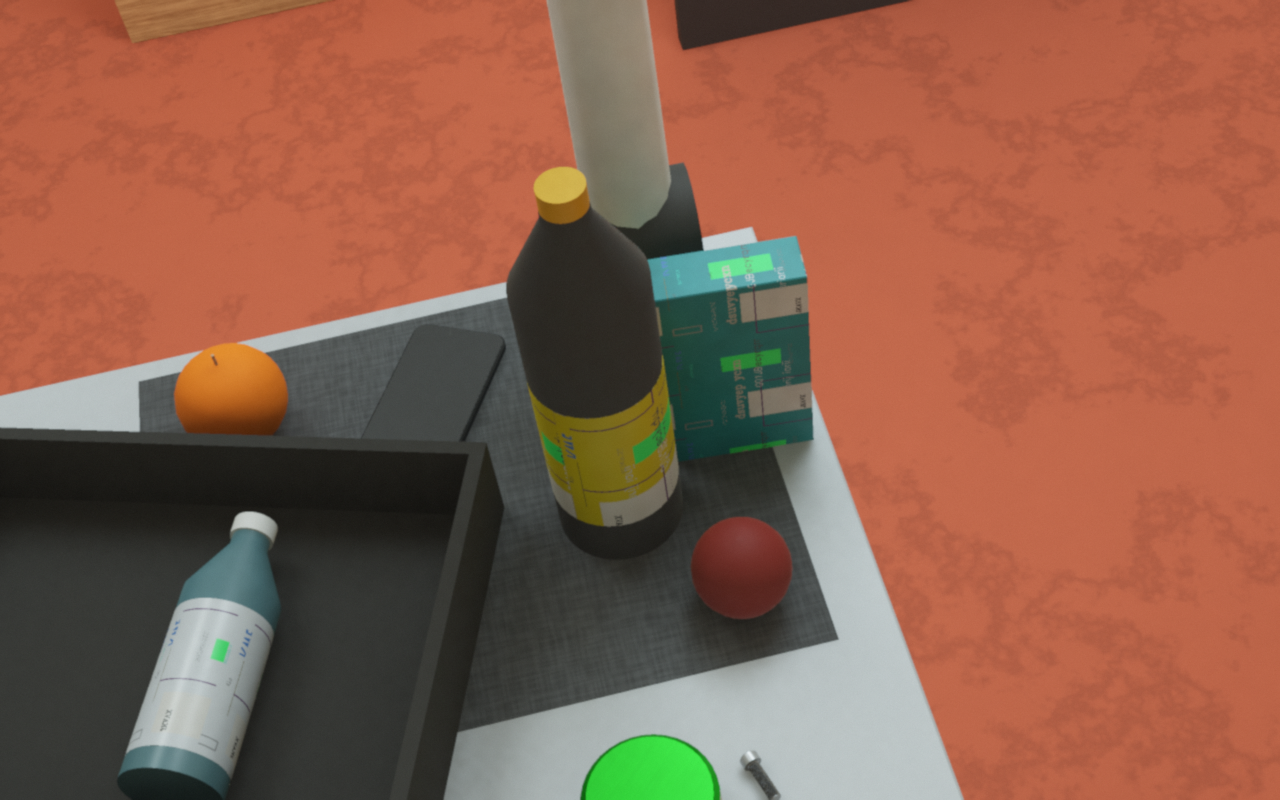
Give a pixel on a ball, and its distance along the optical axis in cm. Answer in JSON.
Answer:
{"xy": [741, 567], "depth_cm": 107.6}

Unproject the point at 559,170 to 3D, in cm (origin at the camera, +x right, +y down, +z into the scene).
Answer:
(-4.6, -13.1, 96.2)

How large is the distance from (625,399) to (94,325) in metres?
1.533

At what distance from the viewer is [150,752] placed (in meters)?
1.025

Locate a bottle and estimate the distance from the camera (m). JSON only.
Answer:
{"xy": [207, 673], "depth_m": 1.060}

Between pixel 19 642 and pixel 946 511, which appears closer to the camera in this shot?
pixel 19 642

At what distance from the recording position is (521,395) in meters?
1.268

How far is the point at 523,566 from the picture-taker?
1.168 metres

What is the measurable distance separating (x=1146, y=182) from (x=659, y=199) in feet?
4.540

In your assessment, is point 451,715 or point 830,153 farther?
point 830,153

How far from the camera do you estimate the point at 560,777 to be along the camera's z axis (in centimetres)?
106.3

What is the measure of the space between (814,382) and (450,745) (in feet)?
3.844

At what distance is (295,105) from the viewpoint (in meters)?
2.634

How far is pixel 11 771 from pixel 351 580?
0.251 meters

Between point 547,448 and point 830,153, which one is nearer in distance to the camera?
point 547,448

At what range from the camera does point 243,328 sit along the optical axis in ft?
7.660

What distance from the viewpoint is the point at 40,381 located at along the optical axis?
7.579ft

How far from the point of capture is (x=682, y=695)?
109.2 cm

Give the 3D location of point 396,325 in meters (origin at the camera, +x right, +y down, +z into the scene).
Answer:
(-0.192, -0.059, 1.328)
